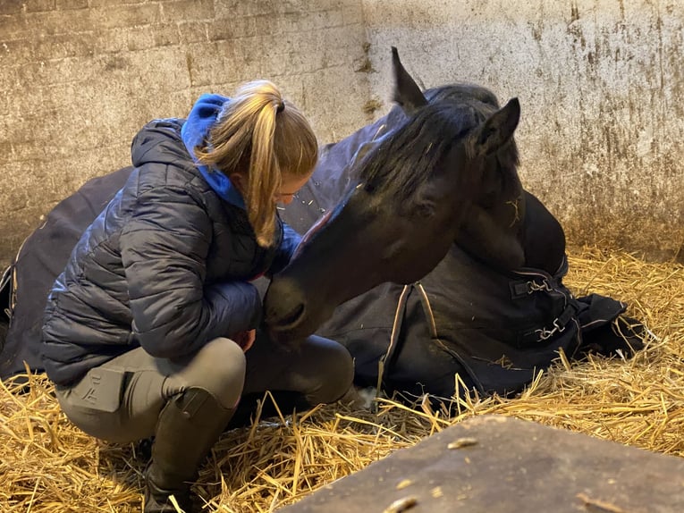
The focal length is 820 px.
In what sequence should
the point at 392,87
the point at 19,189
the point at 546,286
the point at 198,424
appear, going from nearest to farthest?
the point at 198,424
the point at 392,87
the point at 546,286
the point at 19,189

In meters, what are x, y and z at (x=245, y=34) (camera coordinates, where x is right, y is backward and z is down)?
(-0.52, -4.45, -1.21)

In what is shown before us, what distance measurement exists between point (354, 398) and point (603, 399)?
31.4 inches

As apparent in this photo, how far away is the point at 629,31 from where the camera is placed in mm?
3868

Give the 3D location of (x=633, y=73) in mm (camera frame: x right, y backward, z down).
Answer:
(1396, -3923, -875)

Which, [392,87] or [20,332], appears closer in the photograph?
[392,87]

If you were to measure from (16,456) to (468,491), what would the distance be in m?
1.82

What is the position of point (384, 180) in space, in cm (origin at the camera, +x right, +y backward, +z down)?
(12, -235, -22)

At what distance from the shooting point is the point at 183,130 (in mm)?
2123

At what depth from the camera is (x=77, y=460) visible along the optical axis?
2545 mm

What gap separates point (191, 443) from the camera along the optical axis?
2.16m

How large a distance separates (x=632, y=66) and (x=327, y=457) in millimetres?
2619

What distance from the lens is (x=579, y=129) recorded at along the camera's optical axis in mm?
4179

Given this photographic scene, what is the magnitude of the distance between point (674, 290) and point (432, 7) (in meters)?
2.02

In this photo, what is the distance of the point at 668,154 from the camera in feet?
13.0

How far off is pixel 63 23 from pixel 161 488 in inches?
102

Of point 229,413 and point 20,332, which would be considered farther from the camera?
point 20,332

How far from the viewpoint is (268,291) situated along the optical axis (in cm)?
232

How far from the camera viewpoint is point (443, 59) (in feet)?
15.0

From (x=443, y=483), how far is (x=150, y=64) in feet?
11.2

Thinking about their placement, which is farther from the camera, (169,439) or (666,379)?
(666,379)

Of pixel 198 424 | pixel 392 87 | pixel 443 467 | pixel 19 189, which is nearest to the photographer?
pixel 443 467

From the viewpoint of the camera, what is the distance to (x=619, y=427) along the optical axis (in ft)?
7.46
